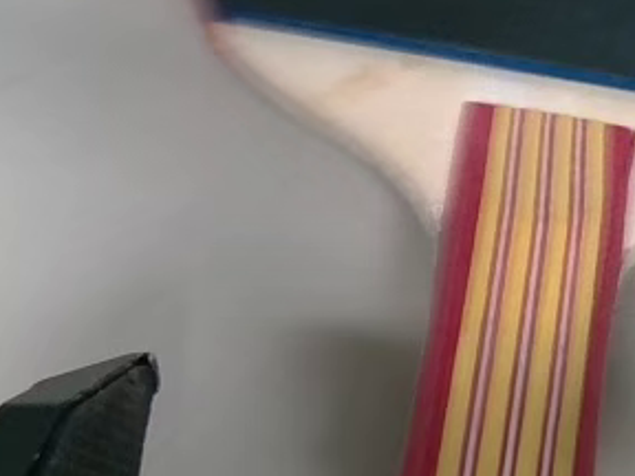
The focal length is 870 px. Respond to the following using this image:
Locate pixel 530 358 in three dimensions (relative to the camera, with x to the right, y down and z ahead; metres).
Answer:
(0.028, 0.016, 0.113)

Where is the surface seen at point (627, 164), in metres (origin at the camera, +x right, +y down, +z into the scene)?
(0.048, -0.011, 0.134)

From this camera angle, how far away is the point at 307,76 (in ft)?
0.484

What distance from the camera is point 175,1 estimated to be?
161 millimetres

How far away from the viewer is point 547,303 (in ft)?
0.387

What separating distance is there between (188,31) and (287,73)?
0.075 feet

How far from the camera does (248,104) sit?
15.4 cm

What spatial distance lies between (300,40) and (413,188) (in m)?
0.032

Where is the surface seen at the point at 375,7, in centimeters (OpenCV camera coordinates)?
(1.0, -3.9, 15.0)

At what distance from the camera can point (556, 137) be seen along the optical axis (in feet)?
0.439

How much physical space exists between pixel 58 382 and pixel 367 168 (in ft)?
0.241

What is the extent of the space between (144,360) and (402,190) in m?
0.059

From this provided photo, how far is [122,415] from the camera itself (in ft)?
0.303

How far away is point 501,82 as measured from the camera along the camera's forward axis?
14.4cm

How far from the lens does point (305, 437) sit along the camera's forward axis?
5.03 inches

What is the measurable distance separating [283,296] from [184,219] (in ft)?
0.071

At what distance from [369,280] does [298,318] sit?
1.3cm

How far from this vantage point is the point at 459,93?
14.3 cm
